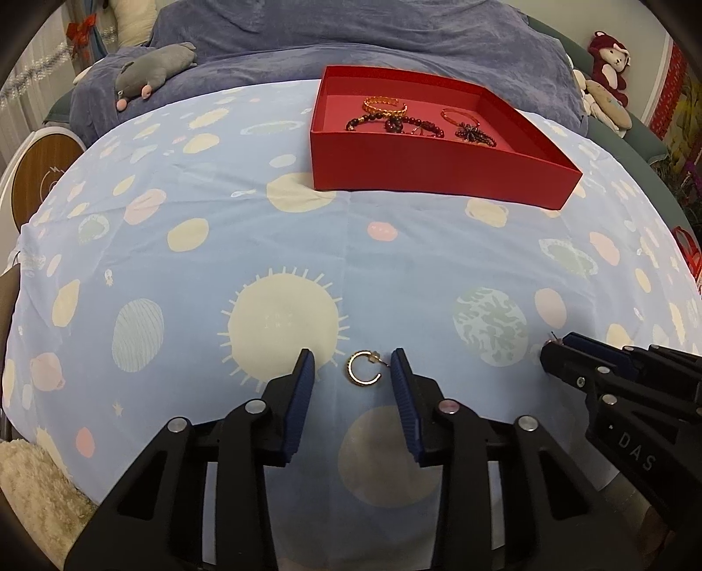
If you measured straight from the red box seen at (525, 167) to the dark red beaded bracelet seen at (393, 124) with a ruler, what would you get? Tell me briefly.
Straight line: 14.5 centimeters.
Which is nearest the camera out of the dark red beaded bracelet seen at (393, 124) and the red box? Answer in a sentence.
The red box is in front.
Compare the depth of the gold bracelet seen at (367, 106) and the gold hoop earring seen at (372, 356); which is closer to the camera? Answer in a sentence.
The gold hoop earring is closest.
